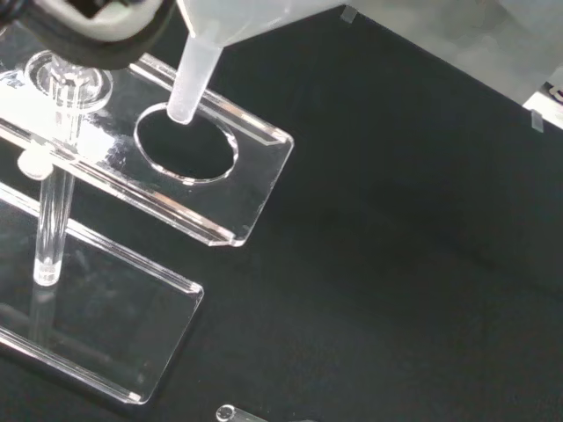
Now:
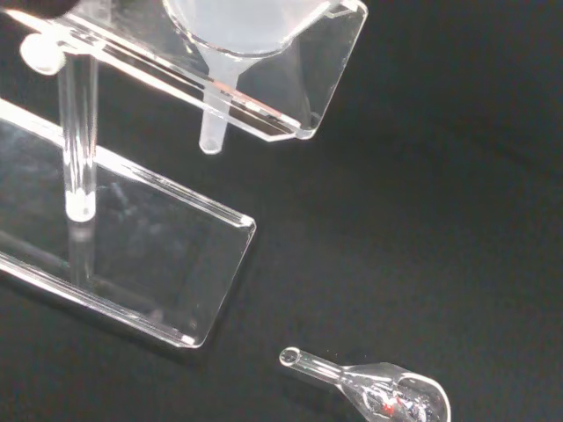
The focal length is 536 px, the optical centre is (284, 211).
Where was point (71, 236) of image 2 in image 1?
[35, 298]
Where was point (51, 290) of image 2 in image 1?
[13, 347]
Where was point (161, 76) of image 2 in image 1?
[131, 195]
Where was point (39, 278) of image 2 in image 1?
[3, 335]
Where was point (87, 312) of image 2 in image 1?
[44, 368]
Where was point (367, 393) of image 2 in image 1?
out of view
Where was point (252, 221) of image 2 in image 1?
[200, 288]
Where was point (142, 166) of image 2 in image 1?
[105, 236]
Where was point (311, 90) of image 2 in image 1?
[244, 207]
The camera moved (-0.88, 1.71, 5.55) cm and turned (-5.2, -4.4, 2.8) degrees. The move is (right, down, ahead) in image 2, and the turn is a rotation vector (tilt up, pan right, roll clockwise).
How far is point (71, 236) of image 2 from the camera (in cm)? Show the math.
In image 1: (35, 298)
Lens distortion: small
With the camera's turn undone = (35, 298) rotated by (5.2, 4.4, -2.8) degrees = (89, 257)
Disparity in y = 257 - 236 = 21 px
Pixels from centre = 257 - 211 = 46 px
Depth = (focal length * move down - pixels from centre * move ahead) / disparity = (536 * 1.71 - 46 * 5.55) / 21 = (916.56 - 255.3) / 21 = 661.26 / 21 = 31.5 cm
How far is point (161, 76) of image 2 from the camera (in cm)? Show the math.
In image 1: (131, 195)
Lens distortion: small
With the camera's turn undone = (131, 195) rotated by (5.2, 4.4, -2.8) degrees = (172, 153)
Disparity in y = 153 - 76 = 77 px
Pixels from centre = 153 - 211 = -58 px
Depth = (focal length * move down - pixels from centre * move ahead) / disparity = (536 * 1.71 - (-58) * 5.55) / 77 = (916.56 - (-321.9)) / 77 = 1238.46 / 77 = 16.1 cm
